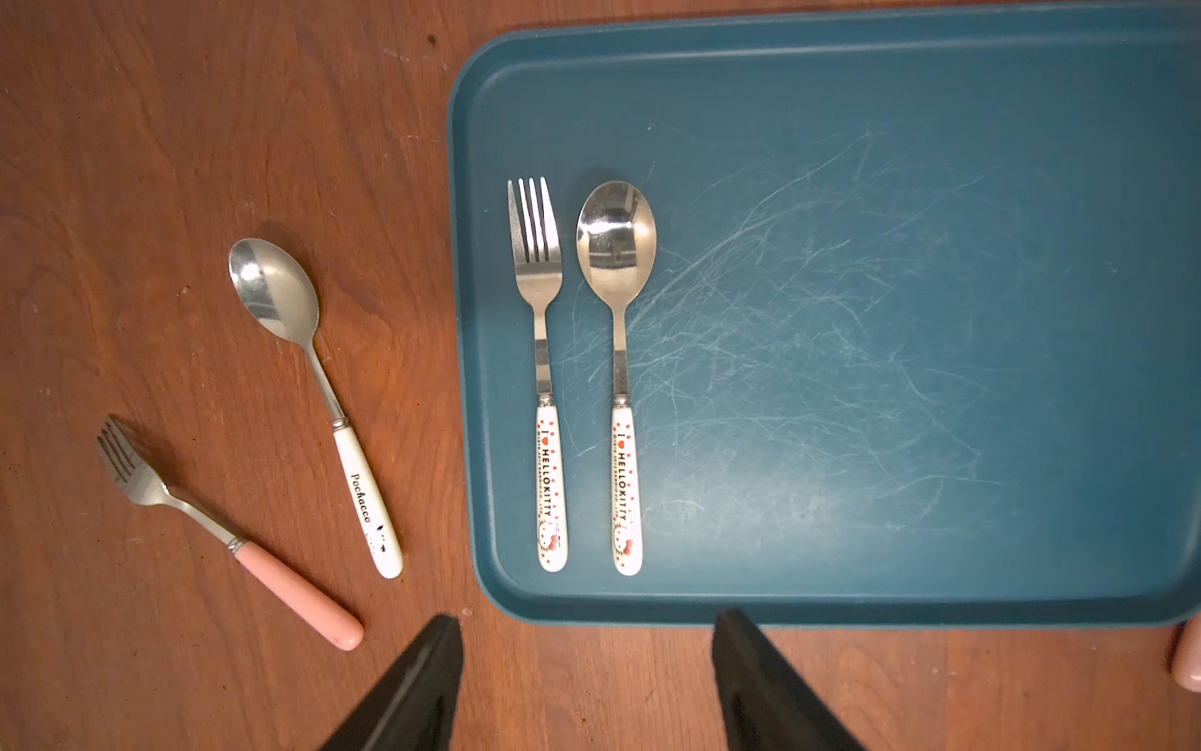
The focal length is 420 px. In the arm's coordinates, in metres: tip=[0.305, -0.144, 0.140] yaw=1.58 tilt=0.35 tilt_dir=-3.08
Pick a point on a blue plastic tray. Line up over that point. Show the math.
Blue plastic tray: pixel (915, 314)
Where the gripper would land: (599, 451)
Error right in the picture ≈ 0.154 m
Error up in the picture ≈ 0.066 m
Picture right, in the arm's axes = (cos(yaw), sin(yaw)) = (cos(1.58), sin(1.58)) = (-0.009, 1.000)
Picture up, in the arm's axes = (-sin(yaw), cos(yaw)) = (-1.000, -0.009)
Move = error right × picture right + error up × picture up = 0.154 × (-0.009, 1.000) + 0.066 × (-1.000, -0.009) = (-0.067, 0.153) m
New position = tip + move = (0.305, -0.144) + (-0.067, 0.153) = (0.238, 0.009) m
Distance to move = √((-0.067)² + 0.153²) = 0.167 m
Lined up already (within 0.02 m)? 0.167 ≥ 0.02, so no
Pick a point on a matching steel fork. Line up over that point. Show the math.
Matching steel fork: pixel (532, 220)
Where the gripper would land: (599, 451)
Error right in the picture ≈ -0.032 m
Error up in the picture ≈ 0.107 m
Picture right, in the arm's axes = (cos(yaw), sin(yaw)) = (cos(1.58), sin(1.58)) = (-0.009, 1.000)
Picture up, in the arm's axes = (-sin(yaw), cos(yaw)) = (-1.000, -0.009)
Move = error right × picture right + error up × picture up = -0.032 × (-0.009, 1.000) + 0.107 × (-1.000, -0.009) = (-0.107, -0.033) m
New position = tip + move = (0.305, -0.144) + (-0.107, -0.033) = (0.198, -0.177) m
Distance to move = √((-0.107)² + (-0.033)²) = 0.112 m
Lined up already (within 0.02 m)? 0.112 ≥ 0.02, so no
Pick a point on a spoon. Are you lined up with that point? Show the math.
Spoon: pixel (615, 230)
Where the gripper would land: (599, 451)
Error right in the picture ≈ 0.008 m
Error up in the picture ≈ 0.100 m
Picture right, in the arm's axes = (cos(yaw), sin(yaw)) = (cos(1.58), sin(1.58)) = (-0.009, 1.000)
Picture up, in the arm's axes = (-sin(yaw), cos(yaw)) = (-1.000, -0.009)
Move = error right × picture right + error up × picture up = 0.008 × (-0.009, 1.000) + 0.100 × (-1.000, -0.009) = (-0.100, 0.007) m
New position = tip + move = (0.305, -0.144) + (-0.100, 0.007) = (0.205, -0.137) m
Distance to move = √((-0.100)² + 0.007²) = 0.100 m
Lined up (within 0.02 m)? 0.100 ≥ 0.02, so no
